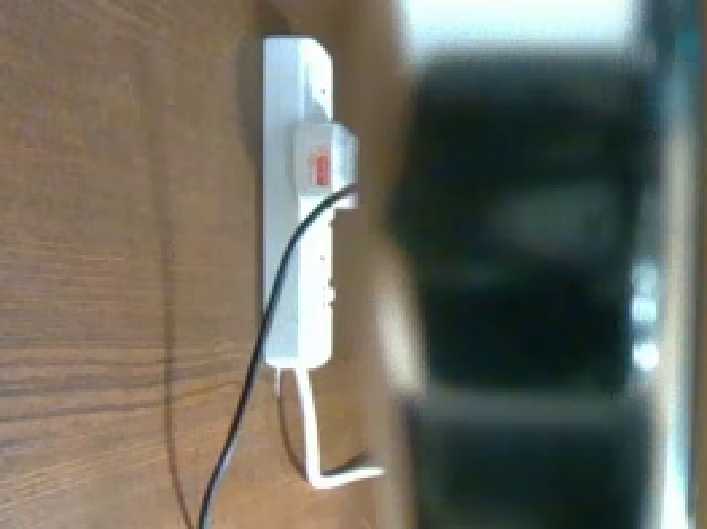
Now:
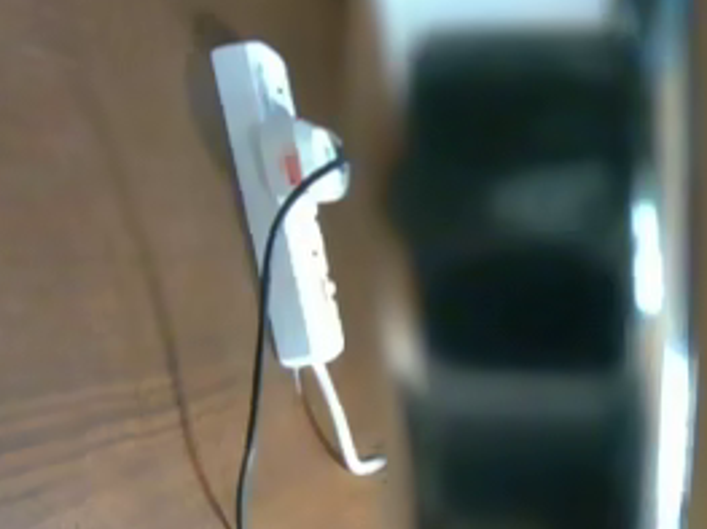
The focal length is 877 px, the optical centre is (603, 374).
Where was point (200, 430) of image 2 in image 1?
[179, 413]
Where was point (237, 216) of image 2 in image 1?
[256, 202]
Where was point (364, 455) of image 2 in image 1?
[330, 467]
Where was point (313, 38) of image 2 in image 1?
[360, 47]
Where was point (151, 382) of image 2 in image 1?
[143, 354]
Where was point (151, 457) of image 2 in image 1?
[125, 432]
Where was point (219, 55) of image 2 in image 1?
[271, 43]
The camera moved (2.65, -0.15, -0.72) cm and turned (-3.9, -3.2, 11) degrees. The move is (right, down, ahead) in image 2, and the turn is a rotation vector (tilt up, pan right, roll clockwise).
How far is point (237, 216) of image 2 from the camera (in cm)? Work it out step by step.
Match in image 1: (256, 202)
Lens distortion: small
Corrected for the turn = (256, 202) rotated by (3.9, 3.2, -11) degrees = (275, 208)
Disparity in x = 275 - 237 = 38 px
Pixels from centre = 275 - 603 = -328 px
Depth = (focal length · move right - pixels from centre · move ahead) / disparity = (877 · 2.65 - (-328) · (-0.72)) / 38 = (2324.05 - 236.16) / 38 = 2087.89 / 38 = 54.9 cm
